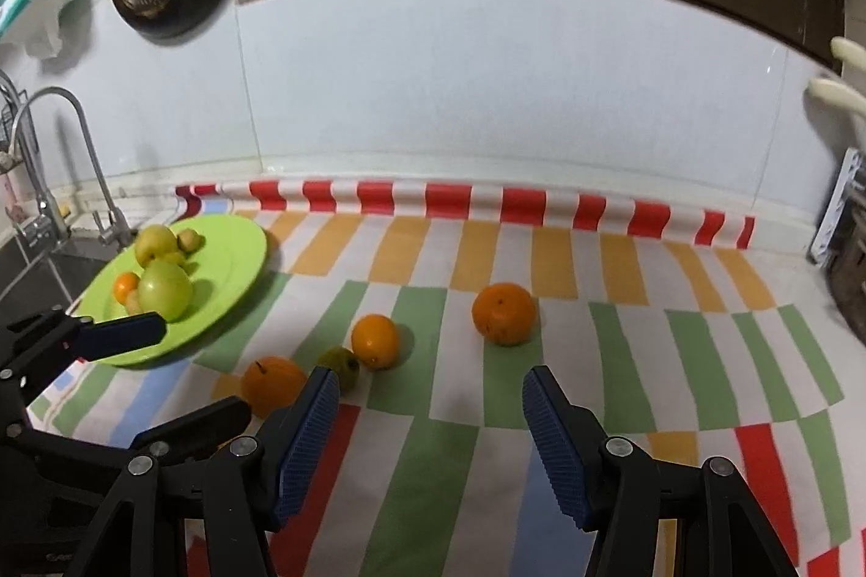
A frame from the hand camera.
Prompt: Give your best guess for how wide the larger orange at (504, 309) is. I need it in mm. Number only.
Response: 41

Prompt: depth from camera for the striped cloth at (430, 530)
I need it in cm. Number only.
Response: 15.1

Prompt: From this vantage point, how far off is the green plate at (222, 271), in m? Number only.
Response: 0.313

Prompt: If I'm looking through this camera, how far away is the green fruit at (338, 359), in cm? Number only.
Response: 21.2

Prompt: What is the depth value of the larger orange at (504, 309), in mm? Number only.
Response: 232

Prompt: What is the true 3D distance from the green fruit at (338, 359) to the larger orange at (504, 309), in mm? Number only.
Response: 106

